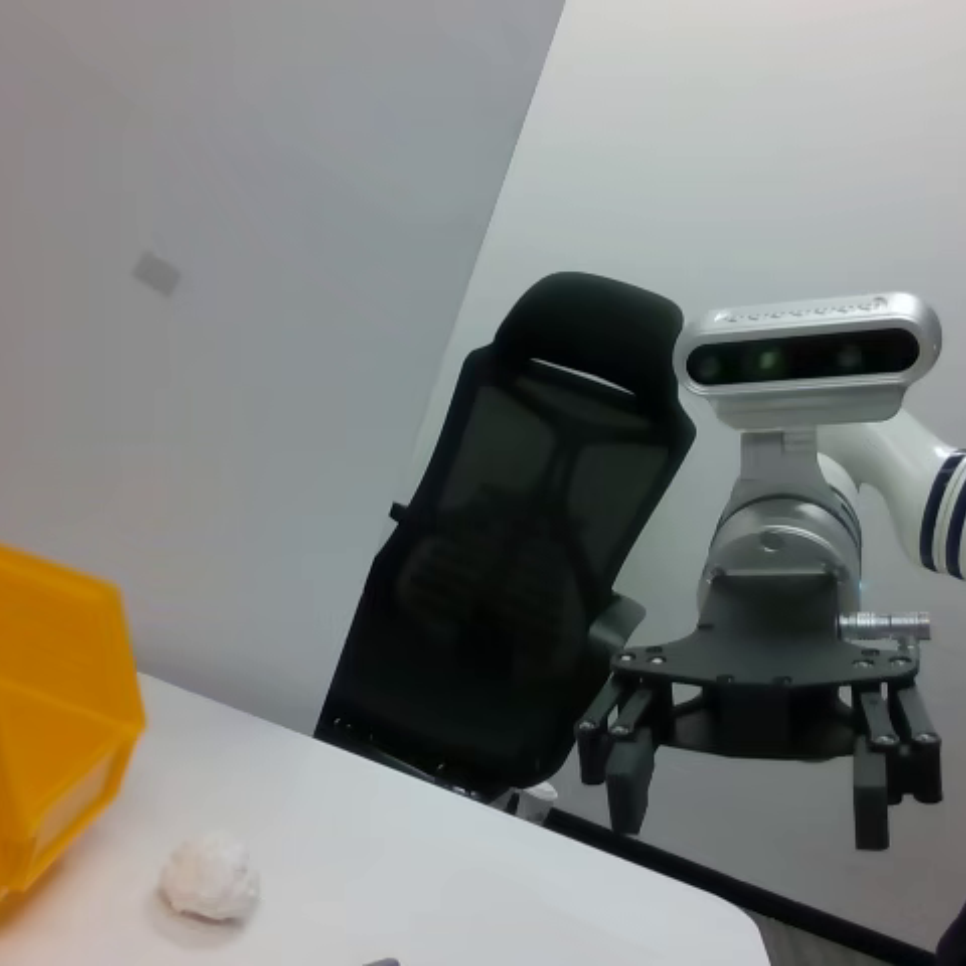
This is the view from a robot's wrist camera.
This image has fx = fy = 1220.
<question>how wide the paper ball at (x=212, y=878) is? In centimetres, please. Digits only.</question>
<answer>4.5</answer>
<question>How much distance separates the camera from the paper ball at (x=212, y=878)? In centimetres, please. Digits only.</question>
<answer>55.6</answer>
